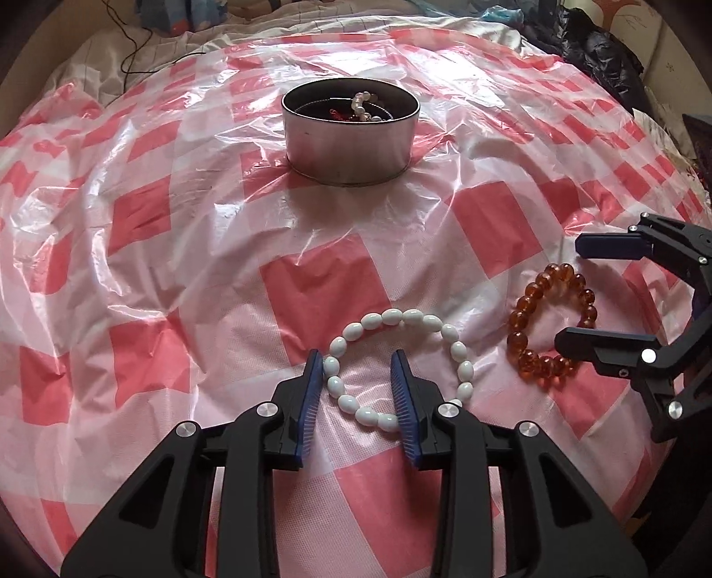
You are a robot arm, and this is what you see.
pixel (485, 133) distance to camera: 18.8 cm.
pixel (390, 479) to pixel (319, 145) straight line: 17.8 cm.
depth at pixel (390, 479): 8.8 cm.
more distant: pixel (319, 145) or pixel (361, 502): Pixel (319, 145).
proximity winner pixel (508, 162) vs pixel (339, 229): Pixel (339, 229).
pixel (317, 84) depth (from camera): 17.5 cm.
